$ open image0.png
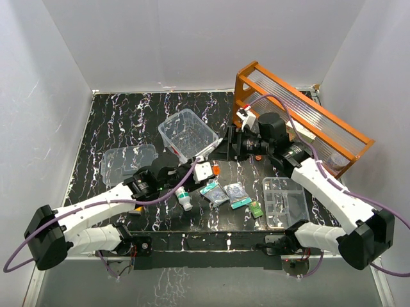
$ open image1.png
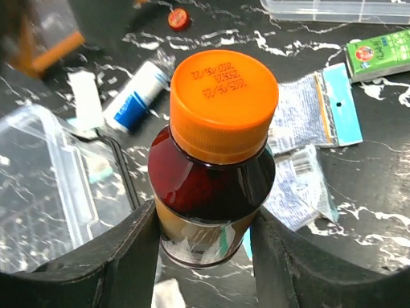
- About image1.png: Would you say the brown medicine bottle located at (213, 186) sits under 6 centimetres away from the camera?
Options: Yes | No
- No
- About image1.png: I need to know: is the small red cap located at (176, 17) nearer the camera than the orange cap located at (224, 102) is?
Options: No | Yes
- No
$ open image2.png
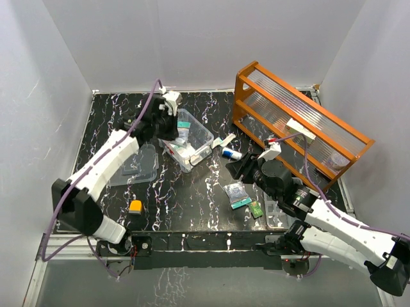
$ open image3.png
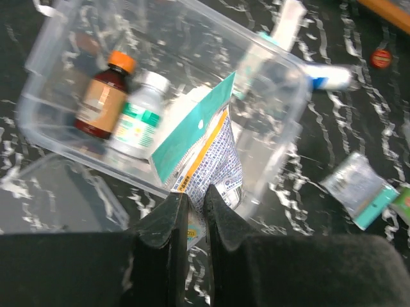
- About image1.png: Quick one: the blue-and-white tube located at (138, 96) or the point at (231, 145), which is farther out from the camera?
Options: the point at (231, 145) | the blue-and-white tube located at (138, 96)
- the blue-and-white tube located at (138, 96)
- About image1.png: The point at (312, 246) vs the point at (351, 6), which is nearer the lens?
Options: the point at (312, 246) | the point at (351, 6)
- the point at (312, 246)
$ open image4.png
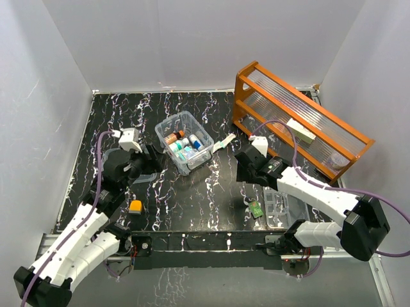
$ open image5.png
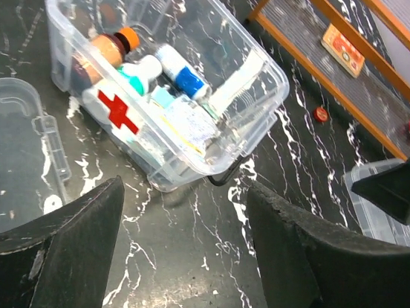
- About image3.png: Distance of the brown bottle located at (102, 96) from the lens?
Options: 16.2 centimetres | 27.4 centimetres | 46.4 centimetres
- 27.4 centimetres
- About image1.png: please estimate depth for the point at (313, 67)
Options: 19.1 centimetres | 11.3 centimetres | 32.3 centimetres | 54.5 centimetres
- 32.3 centimetres
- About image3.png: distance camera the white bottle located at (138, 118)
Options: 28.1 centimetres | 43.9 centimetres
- 28.1 centimetres
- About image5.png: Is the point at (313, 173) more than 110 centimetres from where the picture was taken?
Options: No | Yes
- No
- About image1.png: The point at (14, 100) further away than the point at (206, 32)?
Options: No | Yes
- Yes
